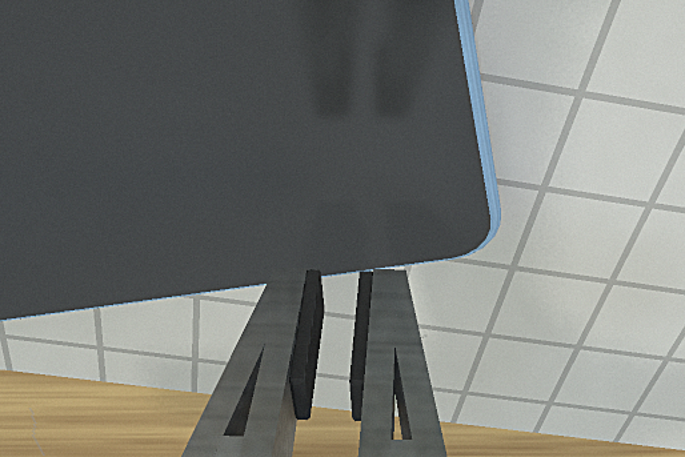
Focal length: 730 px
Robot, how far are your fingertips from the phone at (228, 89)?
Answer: 3.6 centimetres
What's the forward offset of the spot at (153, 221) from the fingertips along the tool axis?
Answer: 2.4 centimetres
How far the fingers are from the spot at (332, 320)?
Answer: 5.6 centimetres
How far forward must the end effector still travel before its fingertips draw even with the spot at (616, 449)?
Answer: 3.1 centimetres
